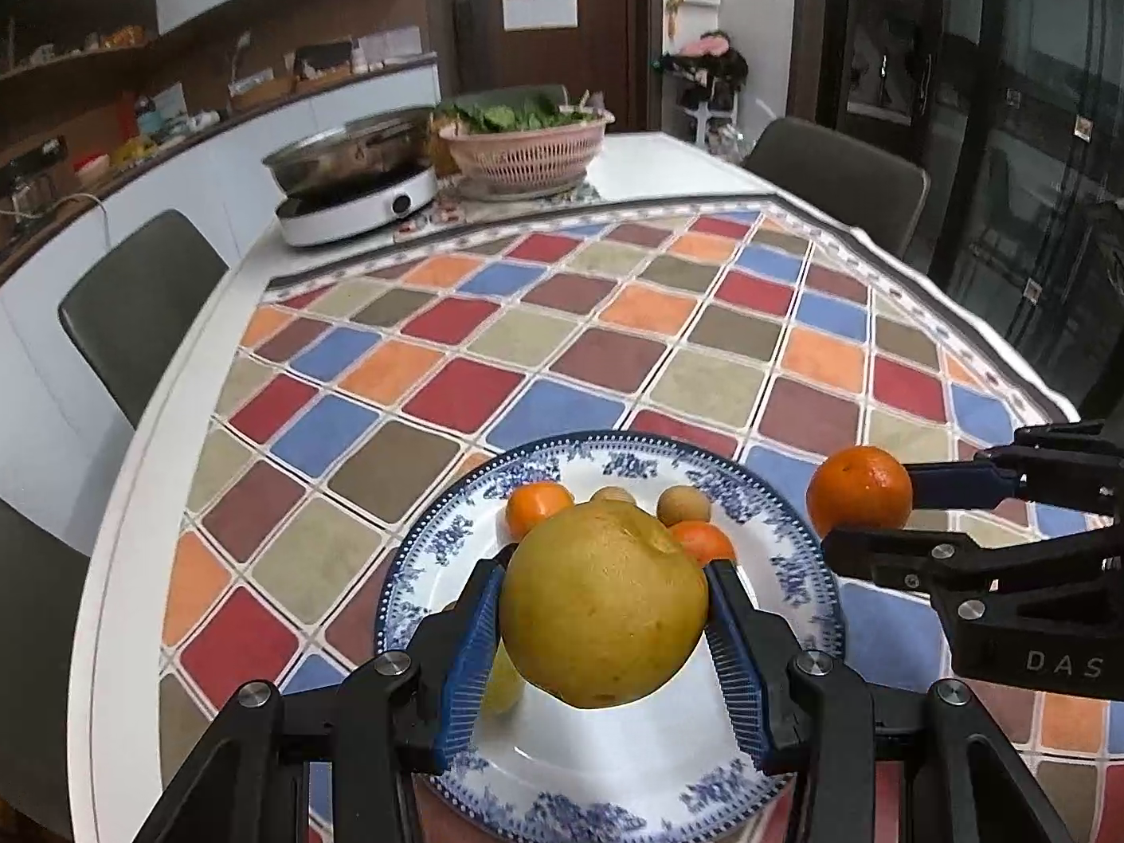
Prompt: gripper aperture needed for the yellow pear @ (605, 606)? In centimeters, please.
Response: 4.6cm

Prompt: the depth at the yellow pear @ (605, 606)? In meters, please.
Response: 0.094m

